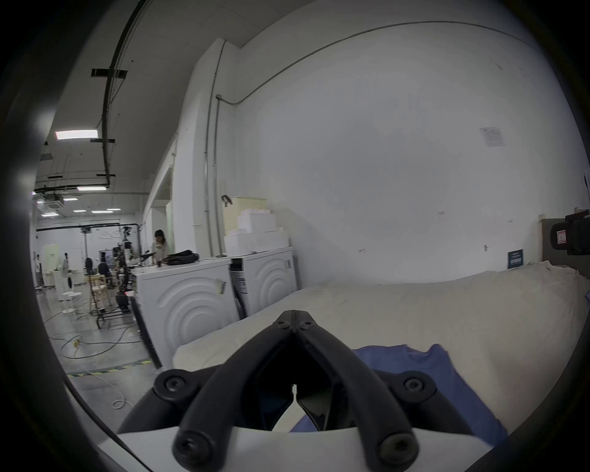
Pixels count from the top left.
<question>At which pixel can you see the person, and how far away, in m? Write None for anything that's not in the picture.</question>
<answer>159,243, 2.91 m</answer>
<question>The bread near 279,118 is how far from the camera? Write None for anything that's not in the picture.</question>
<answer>None</answer>
